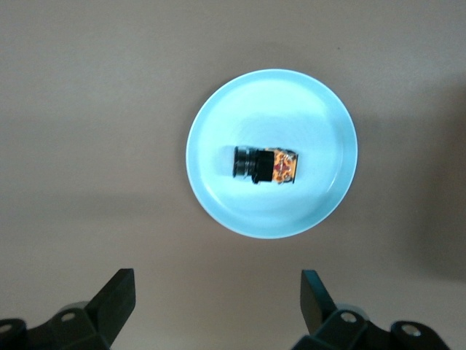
<question>how about the light blue plate at (218,200), up or down from the gripper axis in the gripper cam?</question>
<answer>up</answer>
<question>how about the orange switch at (265,166), up or down from the gripper axis in the gripper cam?</question>
<answer>up</answer>
<question>Quick check: fingertips to the orange switch at (265,166), along the approach axis, how far?</question>
<answer>13.9 cm</answer>
<question>Tell me if the orange switch at (265,166) is further right than the fingers.</question>
<answer>yes</answer>
<question>In gripper-forward terms, how far away is the light blue plate at (218,200) from the tips?</question>
<answer>17.0 cm</answer>
